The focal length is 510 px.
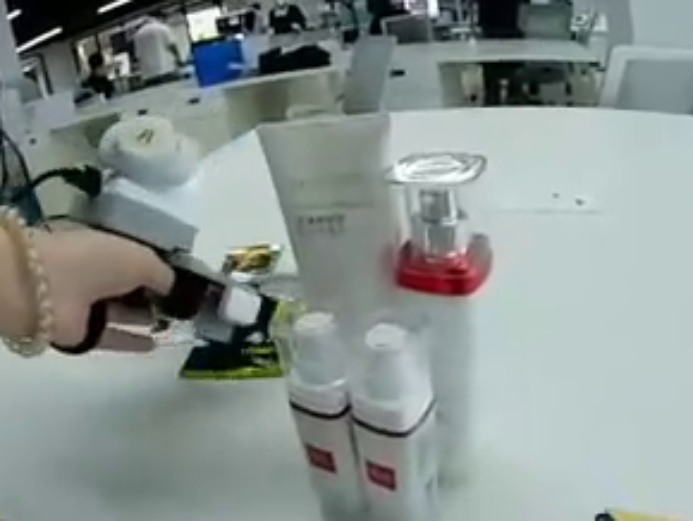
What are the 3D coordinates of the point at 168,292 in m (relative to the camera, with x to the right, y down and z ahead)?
(-0.109, 0.019, 0.295)

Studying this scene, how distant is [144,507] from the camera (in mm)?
260

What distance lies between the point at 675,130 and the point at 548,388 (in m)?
0.809

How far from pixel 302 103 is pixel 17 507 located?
3.000 meters

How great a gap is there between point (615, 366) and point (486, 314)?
0.115m

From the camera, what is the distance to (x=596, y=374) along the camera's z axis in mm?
309

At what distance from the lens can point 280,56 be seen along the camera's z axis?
270.1 cm

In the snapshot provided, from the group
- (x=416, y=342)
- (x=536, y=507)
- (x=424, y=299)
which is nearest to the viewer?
(x=416, y=342)

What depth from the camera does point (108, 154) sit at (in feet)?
0.888

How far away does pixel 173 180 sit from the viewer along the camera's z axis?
28.7 centimetres

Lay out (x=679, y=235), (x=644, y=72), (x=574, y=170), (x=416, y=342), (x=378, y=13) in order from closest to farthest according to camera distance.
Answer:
(x=416, y=342) < (x=679, y=235) < (x=574, y=170) < (x=644, y=72) < (x=378, y=13)

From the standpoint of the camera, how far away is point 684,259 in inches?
16.35

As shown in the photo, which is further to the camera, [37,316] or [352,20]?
[352,20]

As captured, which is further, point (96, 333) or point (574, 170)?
point (574, 170)

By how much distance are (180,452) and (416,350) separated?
20.0 centimetres

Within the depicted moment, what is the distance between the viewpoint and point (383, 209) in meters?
0.217

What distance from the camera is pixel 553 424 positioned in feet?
0.914

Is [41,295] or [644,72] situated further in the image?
[644,72]

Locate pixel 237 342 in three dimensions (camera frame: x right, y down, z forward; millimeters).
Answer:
(-87, 66, 396)

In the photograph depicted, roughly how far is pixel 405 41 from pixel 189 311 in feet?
13.749

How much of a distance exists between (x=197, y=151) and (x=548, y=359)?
0.895ft

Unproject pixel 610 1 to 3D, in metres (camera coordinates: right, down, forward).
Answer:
(1.588, -1.558, 2.421)

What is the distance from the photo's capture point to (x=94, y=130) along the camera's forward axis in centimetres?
351.3
